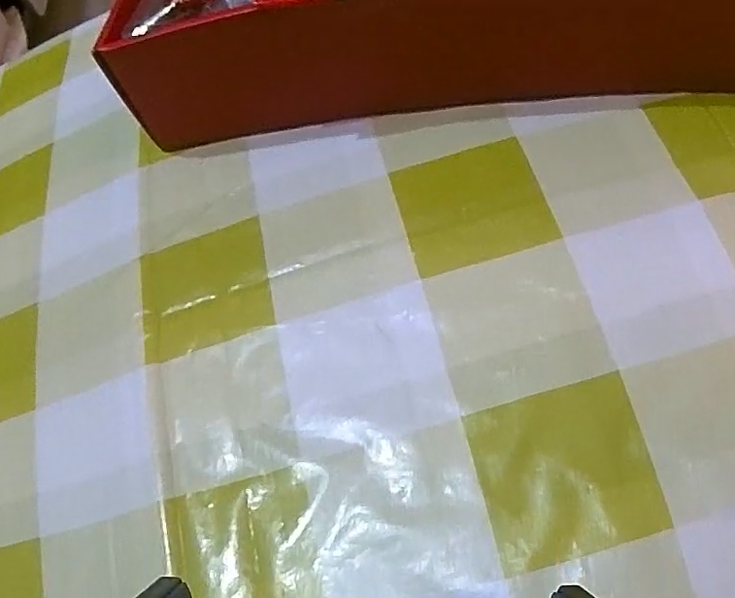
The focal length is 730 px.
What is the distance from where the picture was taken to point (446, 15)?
288mm

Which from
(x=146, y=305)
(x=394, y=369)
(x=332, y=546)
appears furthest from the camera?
(x=146, y=305)

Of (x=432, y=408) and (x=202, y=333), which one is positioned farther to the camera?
(x=202, y=333)

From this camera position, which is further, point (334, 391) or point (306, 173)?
point (306, 173)

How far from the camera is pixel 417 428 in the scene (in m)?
0.24

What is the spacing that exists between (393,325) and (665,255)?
0.11 metres

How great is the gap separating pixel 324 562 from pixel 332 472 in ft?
0.10

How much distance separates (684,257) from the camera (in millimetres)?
254

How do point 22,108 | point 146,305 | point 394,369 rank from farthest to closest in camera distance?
point 22,108, point 146,305, point 394,369

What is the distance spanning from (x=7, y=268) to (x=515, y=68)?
0.26m

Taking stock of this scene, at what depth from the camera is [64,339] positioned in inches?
11.84

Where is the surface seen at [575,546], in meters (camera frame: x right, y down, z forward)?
(0.065, 0.075, 0.209)

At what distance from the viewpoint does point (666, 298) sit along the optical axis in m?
0.25

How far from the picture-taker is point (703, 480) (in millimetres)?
210

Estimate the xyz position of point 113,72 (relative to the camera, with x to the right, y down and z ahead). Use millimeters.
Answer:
(-116, -109, 313)

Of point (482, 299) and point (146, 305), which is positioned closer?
point (482, 299)

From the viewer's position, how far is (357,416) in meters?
0.25

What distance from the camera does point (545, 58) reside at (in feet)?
0.99

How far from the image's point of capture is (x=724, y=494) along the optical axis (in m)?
0.21

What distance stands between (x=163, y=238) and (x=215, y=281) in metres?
0.04

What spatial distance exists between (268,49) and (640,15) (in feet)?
0.52

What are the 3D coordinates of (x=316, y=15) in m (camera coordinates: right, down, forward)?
(-0.021, -0.121, 0.290)

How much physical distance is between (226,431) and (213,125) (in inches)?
6.26
